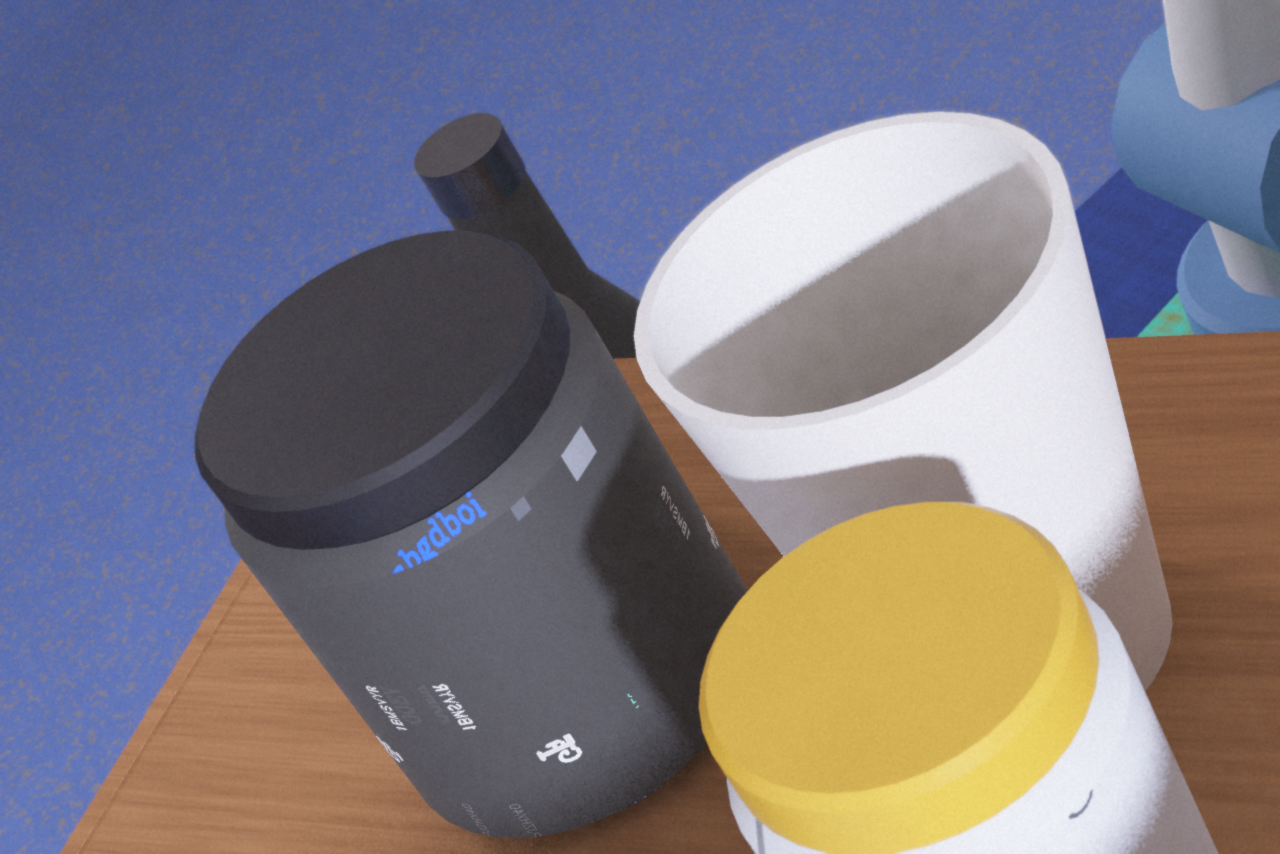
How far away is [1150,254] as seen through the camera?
3.509 feet

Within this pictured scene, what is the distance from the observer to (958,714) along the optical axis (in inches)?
14.57

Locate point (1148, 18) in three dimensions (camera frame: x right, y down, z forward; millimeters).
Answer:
(521, -419, 2558)

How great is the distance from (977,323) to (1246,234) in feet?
1.493

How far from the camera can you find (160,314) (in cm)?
297.4

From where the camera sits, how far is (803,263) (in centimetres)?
49.6

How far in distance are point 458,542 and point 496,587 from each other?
0.014 meters

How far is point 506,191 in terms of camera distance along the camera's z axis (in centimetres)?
76.2

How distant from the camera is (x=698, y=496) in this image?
0.599 metres

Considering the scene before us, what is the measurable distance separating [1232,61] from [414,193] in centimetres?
208.9

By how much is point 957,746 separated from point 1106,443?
0.112m

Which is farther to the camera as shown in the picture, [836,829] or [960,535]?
[960,535]

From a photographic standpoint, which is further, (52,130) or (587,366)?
(52,130)

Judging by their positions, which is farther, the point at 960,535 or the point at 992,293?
the point at 992,293

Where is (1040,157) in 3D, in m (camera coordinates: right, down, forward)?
(0.073, -0.049, 0.453)

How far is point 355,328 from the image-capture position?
20.07 inches

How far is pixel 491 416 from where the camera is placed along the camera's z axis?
0.474 m

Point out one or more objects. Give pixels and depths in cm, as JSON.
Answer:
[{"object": "jar", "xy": [472, 530], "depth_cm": 47.8}]
